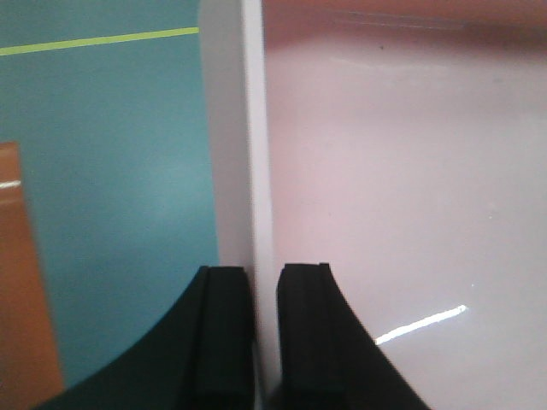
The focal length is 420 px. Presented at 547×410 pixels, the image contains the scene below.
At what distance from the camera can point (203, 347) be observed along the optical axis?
0.081m

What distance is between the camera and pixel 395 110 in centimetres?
24.0

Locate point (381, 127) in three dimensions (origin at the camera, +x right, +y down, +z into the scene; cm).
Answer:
(6.6, -3.3, 23.9)

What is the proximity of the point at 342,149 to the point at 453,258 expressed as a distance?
0.289 feet

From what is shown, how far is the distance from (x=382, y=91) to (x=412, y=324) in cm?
12.9

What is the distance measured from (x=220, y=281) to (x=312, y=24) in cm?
16.9

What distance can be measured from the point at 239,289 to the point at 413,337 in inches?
6.50

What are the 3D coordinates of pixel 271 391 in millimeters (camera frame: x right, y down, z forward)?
(1, 41, 85)

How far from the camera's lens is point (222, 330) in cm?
8.5

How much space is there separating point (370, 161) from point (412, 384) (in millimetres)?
115

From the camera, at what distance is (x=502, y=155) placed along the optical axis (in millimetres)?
249

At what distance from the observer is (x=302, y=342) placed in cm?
7.8

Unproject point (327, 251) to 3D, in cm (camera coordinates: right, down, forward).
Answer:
(3.3, 3.4, 22.4)

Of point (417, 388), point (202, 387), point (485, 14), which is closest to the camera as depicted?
point (202, 387)

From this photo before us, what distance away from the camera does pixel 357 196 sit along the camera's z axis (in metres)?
0.233

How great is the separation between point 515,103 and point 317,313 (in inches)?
8.97

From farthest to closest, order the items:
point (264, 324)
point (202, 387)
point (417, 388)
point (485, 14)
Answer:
point (485, 14) > point (417, 388) > point (264, 324) > point (202, 387)

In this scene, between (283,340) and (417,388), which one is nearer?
(283,340)

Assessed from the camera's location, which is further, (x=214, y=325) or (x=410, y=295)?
(x=410, y=295)

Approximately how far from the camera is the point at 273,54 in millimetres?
217

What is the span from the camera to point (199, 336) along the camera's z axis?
8.3cm

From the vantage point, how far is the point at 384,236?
234 mm
